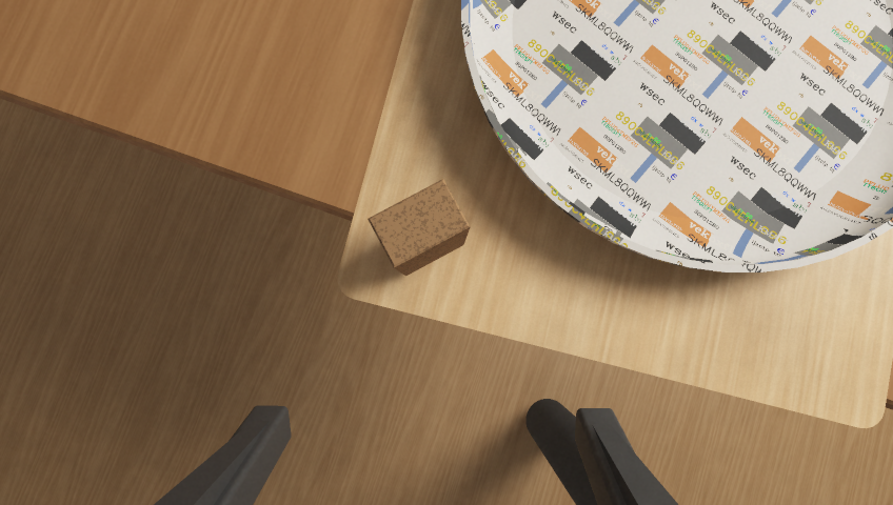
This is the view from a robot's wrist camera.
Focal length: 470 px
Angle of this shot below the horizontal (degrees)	84°
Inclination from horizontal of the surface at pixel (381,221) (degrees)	0°
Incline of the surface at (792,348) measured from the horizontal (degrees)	0°
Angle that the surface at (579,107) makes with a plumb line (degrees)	90°
